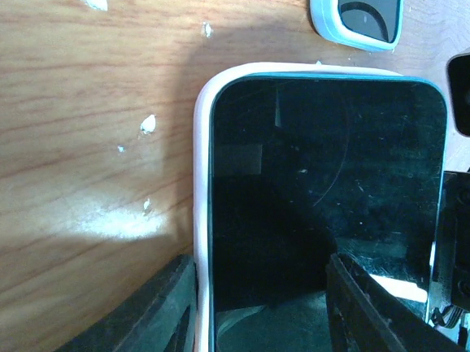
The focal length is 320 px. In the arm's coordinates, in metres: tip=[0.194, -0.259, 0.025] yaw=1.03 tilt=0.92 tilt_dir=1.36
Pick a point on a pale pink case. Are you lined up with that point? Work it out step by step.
Pale pink case: pixel (202, 206)
Spot straight below the gripper: (259, 273)
Gap right in the picture ≈ -0.012 m
Gap up in the picture ≈ 0.022 m
Picture right, in the arm's axes = (cos(yaw), sin(yaw)) = (cos(1.03), sin(1.03)) = (0.515, 0.857)
Picture up, in the arm's axes = (-sin(yaw), cos(yaw)) = (-0.857, 0.515)
Move = gap right · picture right + gap up · picture up = -0.012 · (0.515, 0.857) + 0.022 · (-0.857, 0.515) = (-0.025, 0.001) m
Target = tip + move = (0.194, -0.259) + (-0.025, 0.001) = (0.169, -0.258) m
Distance to move = √((-0.025)² + 0.001²) = 0.025 m
Lined up (within 0.02 m)? 0.025 ≥ 0.02, so no
